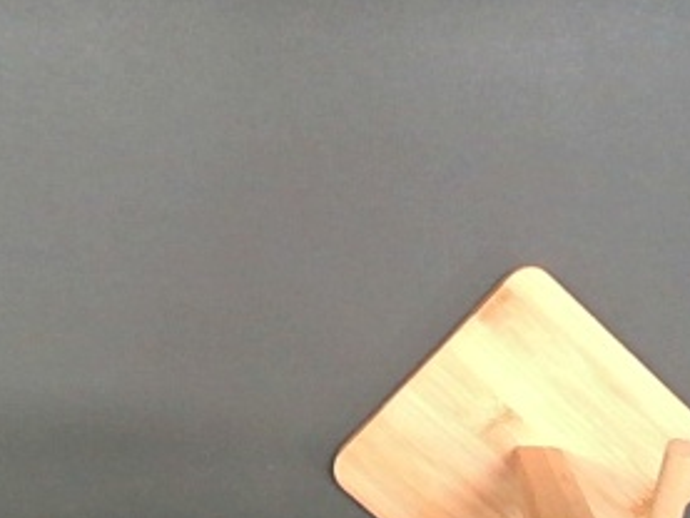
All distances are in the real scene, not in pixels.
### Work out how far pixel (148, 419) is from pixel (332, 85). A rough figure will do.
21 cm

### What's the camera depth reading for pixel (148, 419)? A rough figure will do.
53 cm

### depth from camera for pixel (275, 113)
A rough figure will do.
51 cm

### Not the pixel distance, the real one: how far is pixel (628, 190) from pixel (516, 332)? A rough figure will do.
9 cm

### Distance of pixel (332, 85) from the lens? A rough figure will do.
51 cm

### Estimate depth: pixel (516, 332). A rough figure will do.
50 cm

